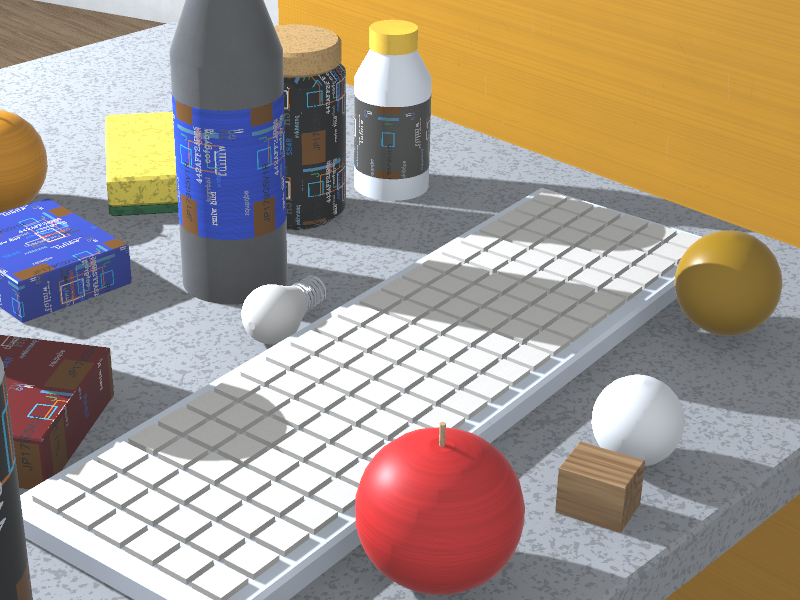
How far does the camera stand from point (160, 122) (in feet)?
3.339

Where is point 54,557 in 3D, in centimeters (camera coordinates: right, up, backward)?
(-14.7, -11.0, -64.8)

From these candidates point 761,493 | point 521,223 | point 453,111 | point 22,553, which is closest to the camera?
point 22,553

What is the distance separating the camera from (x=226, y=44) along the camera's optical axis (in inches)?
30.77

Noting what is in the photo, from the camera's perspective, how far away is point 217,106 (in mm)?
793

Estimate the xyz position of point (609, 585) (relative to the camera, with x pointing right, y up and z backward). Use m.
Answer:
(0.088, -0.120, -0.637)

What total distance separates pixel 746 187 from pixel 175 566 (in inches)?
24.18

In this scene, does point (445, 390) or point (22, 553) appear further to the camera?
point (445, 390)

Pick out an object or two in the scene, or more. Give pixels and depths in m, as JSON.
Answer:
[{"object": "bulb", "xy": [280, 308], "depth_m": 0.792}, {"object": "keyboard", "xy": [345, 392], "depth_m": 0.739}]

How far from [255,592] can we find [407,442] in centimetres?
8.5

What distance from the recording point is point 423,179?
980 millimetres

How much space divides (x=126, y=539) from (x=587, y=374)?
26.9 cm

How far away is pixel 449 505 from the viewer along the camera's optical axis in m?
0.594

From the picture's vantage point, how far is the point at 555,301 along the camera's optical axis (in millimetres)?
822

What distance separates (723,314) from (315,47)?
0.283 metres

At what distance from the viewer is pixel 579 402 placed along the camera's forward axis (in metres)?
0.764

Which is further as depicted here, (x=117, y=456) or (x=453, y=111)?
(x=453, y=111)

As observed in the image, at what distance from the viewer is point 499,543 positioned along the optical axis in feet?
1.980
